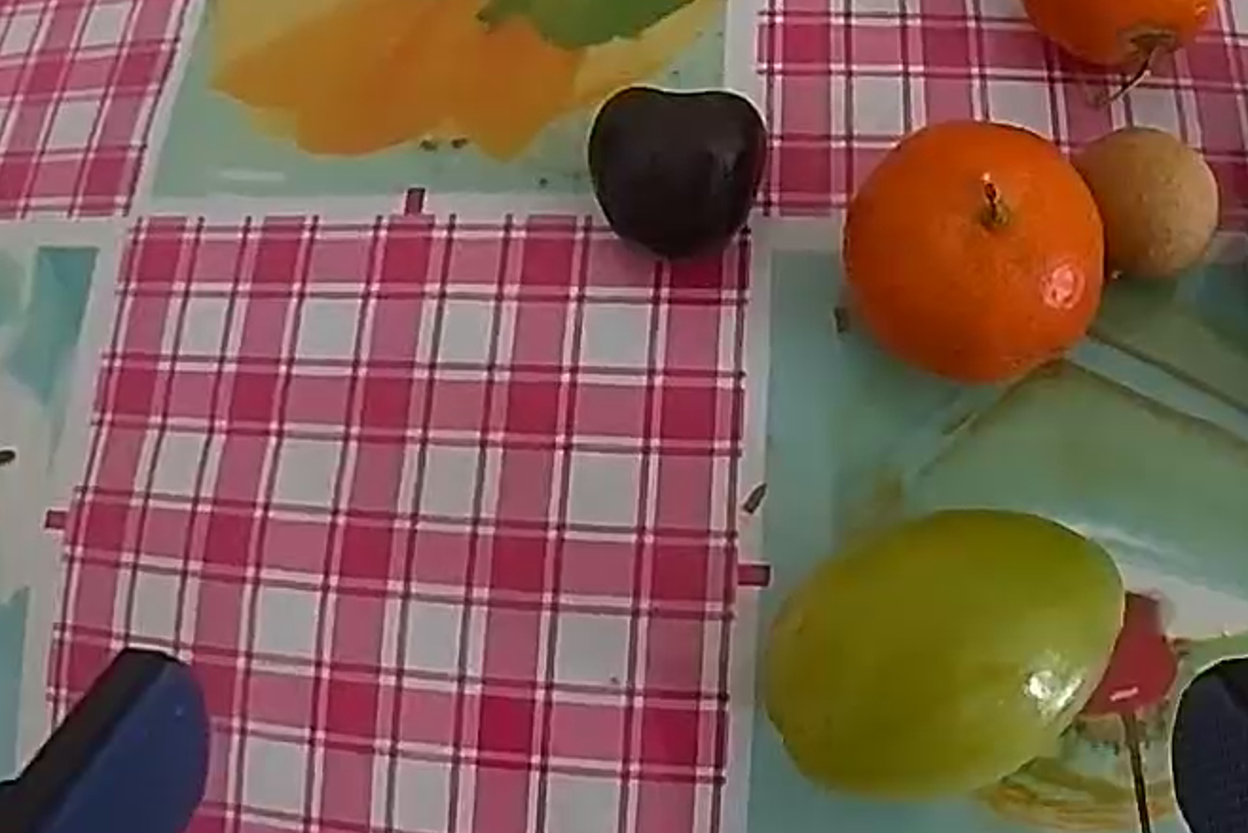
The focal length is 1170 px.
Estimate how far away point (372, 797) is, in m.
0.171
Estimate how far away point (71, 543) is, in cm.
19.0
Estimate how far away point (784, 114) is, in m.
0.206
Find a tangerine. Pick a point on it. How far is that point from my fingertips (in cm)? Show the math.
Where the fingertips would meet: pixel (678, 621), depth ≈ 13.1 cm
Tangerine: pixel (970, 243), depth ≈ 16.0 cm
Forward = object depth - fingertip depth = 16.0 - 13.1 = 2.9 cm
Right of the fingertips ≈ 4.1 cm
Down from the fingertips ≈ -4.5 cm
Total distance = √(forward² + right² + down²) = √(2.9² + 4.1² + (-4.5)²) = 6.7 cm
